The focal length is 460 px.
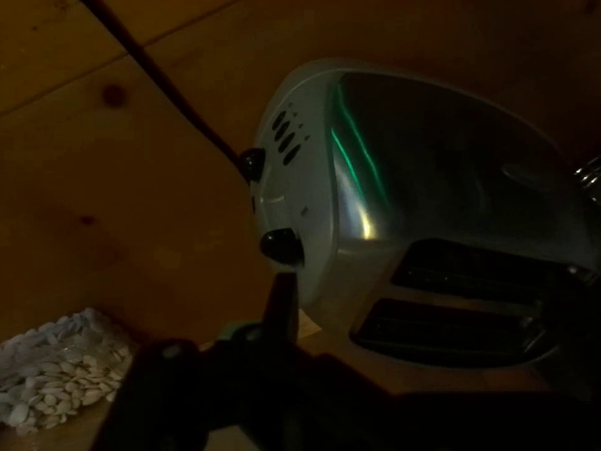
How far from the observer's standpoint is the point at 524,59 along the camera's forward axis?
1.218ft

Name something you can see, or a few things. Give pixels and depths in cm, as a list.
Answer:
- black knob (253,163): 32.6 cm
- black lever (280,245): 26.5 cm

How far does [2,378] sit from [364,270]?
1.442 ft

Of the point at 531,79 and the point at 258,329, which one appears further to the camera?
the point at 531,79

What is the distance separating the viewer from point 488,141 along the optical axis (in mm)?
301

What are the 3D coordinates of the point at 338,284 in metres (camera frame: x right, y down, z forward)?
(0.021, 0.033, 0.255)

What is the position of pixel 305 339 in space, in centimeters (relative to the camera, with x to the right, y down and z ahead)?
(0.6, 12.4, 49.8)

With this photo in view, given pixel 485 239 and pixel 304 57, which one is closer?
pixel 485 239

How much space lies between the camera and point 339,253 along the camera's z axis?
9.67 inches

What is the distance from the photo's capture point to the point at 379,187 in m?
0.247

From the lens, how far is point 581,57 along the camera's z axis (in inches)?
14.83

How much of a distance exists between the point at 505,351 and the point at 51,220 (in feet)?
1.262

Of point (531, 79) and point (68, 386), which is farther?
point (68, 386)

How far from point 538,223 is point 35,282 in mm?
433

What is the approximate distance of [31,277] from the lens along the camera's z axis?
17.53 inches

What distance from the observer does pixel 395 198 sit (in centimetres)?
24.3

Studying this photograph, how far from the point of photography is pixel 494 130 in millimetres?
320

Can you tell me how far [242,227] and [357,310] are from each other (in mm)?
198
